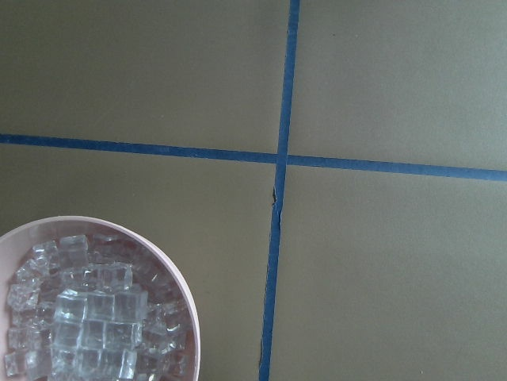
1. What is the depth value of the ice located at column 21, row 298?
0.327 m
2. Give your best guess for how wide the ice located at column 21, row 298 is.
0.026 m
